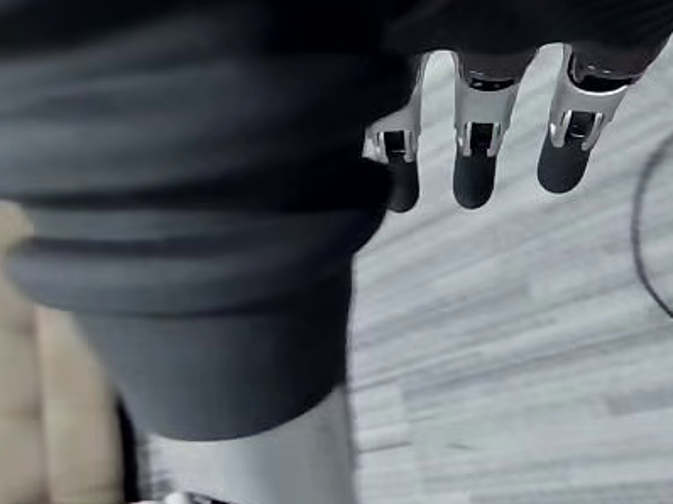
What's the distance from my viewpoint to pixel (95, 158) (centimeters)?
Answer:
about 5.3 centimetres
Between pixel (521, 298) and pixel (230, 389), which is at greater depth?
Answer:
pixel (521, 298)
Of pixel (464, 100) and pixel (592, 347), which has the smaller depth?
Answer:
pixel (464, 100)
How far does the camera sit from pixel (269, 328) (centimeters)?
Answer:
about 6.2 centimetres
Depth estimate for pixel (641, 251), please. (Unit: centimeters)
Answer:
about 54.6 centimetres
Length of the straight line joining pixel (641, 251) and pixel (269, 328) (centimeters)?
Answer:
about 60.0 centimetres
